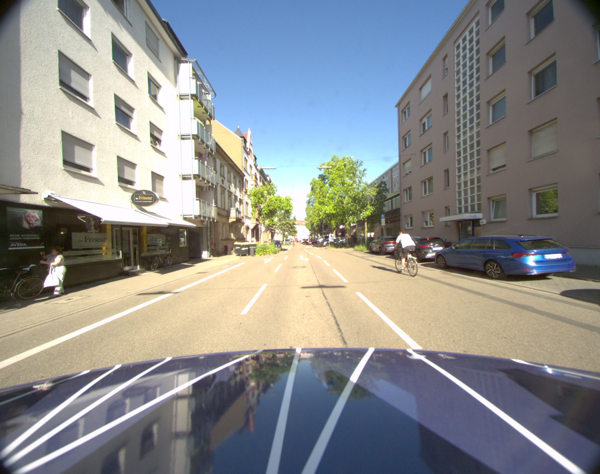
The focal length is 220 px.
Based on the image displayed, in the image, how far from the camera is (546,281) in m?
7.20

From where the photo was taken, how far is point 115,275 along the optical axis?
9.40 metres

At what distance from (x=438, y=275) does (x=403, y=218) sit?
1523 centimetres

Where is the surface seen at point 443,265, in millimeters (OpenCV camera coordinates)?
(6549, 1310, 9883)

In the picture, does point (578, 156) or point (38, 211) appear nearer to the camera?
point (38, 211)

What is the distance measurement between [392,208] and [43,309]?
32.4 metres

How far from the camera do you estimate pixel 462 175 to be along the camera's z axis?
14.7 meters

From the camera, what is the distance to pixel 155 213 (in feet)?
40.4

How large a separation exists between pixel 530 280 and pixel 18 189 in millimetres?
16571

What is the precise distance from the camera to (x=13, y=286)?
603 centimetres

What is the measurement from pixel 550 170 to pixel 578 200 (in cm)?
173

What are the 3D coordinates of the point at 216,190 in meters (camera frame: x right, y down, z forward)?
(-8.32, -4.60, 21.55)

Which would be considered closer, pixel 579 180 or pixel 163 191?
pixel 579 180

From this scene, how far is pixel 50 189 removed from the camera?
7.14 metres

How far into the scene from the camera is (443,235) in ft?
54.2

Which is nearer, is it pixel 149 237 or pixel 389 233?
pixel 149 237

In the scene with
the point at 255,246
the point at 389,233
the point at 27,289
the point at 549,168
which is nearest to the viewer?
the point at 27,289

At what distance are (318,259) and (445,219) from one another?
9147 millimetres

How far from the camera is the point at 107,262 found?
30.1 ft

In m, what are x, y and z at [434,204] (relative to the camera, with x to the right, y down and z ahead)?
(10.91, -2.60, 17.53)

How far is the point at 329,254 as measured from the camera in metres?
21.1

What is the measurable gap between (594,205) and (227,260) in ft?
66.5

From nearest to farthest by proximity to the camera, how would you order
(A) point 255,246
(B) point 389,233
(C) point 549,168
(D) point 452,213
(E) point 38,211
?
(E) point 38,211
(C) point 549,168
(D) point 452,213
(A) point 255,246
(B) point 389,233
